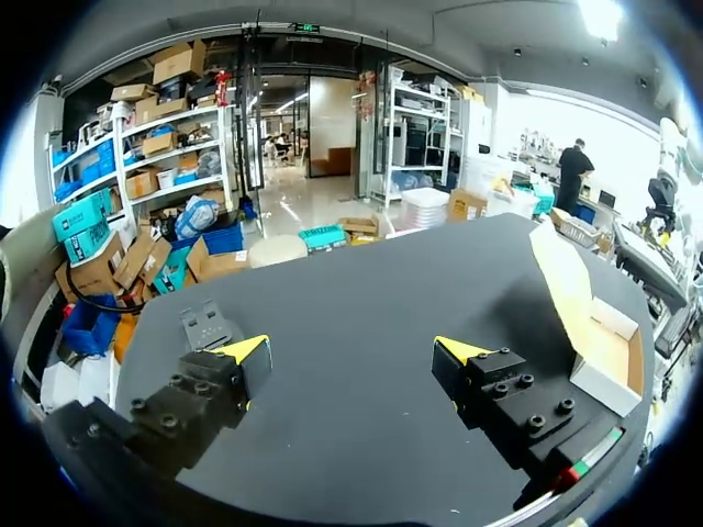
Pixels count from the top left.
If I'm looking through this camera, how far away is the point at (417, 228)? About 2.0 m.
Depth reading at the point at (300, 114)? About 4.8 m.
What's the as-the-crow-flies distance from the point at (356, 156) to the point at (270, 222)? About 1.7 m.
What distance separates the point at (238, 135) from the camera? About 2.3 m.
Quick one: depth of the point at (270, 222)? About 2.8 m.
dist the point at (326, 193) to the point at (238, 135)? About 1.9 m.
